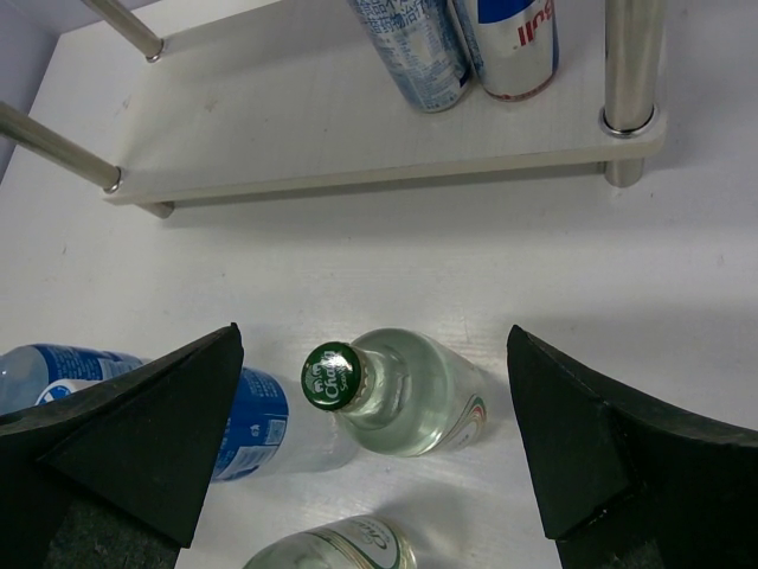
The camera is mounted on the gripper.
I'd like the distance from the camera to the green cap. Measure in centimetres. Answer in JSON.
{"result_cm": 18.1}
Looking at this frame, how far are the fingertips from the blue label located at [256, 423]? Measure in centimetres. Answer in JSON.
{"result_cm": 12.6}
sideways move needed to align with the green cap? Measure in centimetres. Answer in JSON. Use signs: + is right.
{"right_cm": -1.6}
